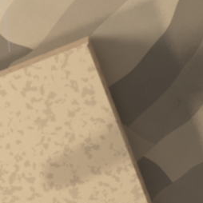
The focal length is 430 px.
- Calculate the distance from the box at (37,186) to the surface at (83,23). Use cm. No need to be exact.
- 7 cm
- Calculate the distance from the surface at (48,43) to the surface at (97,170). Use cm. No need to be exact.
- 6 cm
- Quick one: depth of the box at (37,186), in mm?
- 164 mm
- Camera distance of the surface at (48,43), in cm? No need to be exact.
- 18 cm
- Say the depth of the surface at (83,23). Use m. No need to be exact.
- 0.18 m
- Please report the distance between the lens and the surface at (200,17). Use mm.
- 182 mm
